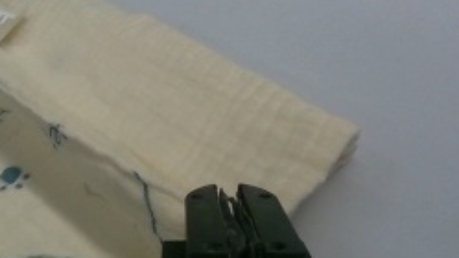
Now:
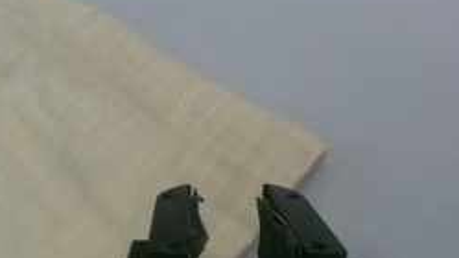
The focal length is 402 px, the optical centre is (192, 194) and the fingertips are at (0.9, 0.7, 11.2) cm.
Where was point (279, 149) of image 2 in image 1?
[311, 134]
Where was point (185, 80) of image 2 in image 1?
[227, 61]
